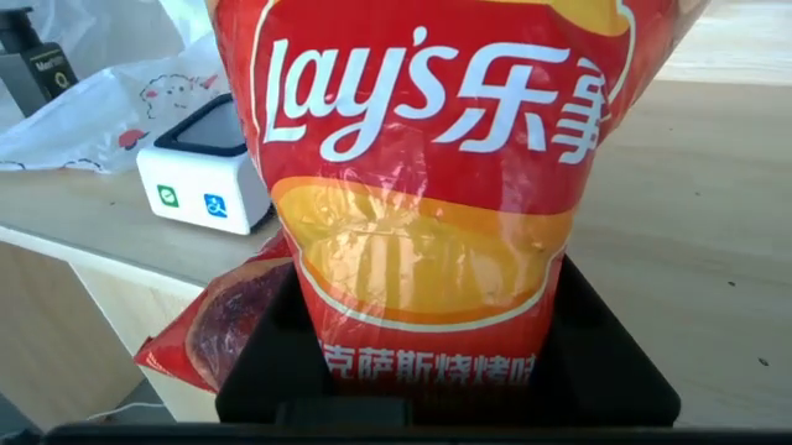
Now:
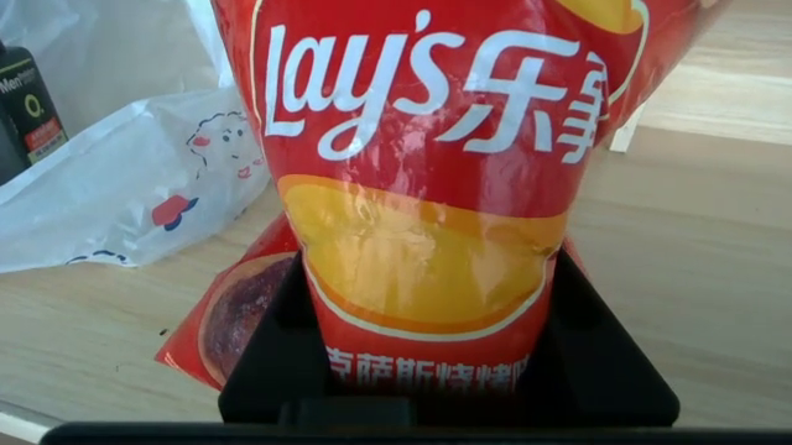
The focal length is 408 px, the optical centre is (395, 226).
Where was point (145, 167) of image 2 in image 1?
[108, 109]
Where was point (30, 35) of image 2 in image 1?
[67, 34]
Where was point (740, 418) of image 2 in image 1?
hidden
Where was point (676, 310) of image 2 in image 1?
hidden
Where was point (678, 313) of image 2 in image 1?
hidden
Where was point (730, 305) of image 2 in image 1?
hidden
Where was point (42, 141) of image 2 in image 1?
hidden
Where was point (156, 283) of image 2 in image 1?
[119, 182]
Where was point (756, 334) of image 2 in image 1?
hidden
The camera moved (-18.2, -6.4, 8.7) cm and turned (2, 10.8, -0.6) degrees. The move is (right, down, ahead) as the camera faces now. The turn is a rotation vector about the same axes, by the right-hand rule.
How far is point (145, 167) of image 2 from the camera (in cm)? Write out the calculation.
Match in image 1: (108, 109)
Lens distortion: small
Corrected for the turn = (108, 109) rotated by (-2, -10.8, 0.6) degrees = (-21, 102)
Disparity in x = -21 - 145 = -166 px
Pixels from centre = -21 - 395 = -416 px
Depth = (focal length · move right - pixels from centre · move ahead) / disparity = (408 · (-18.2) - (-416) · 8.7) / (-166) = (-7425.6 - (-3619.2)) / (-166) = -3806.4 / (-166) = 22.9 cm
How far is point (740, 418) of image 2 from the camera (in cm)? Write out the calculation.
Match in image 1: hidden, so can't triangulate
Estimated depth ≈ 18.2 cm
